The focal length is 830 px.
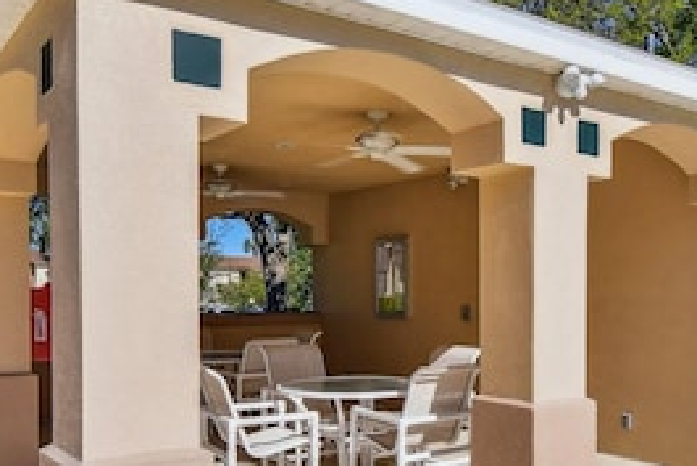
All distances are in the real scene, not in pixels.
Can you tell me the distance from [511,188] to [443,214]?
4399mm

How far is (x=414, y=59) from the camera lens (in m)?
4.48

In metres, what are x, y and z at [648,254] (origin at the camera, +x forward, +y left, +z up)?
(7.15, -2.67, -0.19)

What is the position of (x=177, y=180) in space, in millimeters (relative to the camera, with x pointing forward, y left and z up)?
(3609, 701, 207)

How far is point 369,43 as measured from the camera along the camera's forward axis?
4329 mm

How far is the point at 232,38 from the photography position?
3843 millimetres

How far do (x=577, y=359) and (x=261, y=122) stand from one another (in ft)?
11.9

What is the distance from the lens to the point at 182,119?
3652 mm

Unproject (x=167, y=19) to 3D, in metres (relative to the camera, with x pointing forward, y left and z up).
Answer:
(3.66, 0.74, 0.87)

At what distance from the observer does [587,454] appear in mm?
4920

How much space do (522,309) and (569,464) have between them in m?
0.99

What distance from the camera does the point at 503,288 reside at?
509cm

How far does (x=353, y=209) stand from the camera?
11106 millimetres

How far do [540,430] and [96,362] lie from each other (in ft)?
8.58

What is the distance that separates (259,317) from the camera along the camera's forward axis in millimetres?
11219

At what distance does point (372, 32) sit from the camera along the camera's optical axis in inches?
172
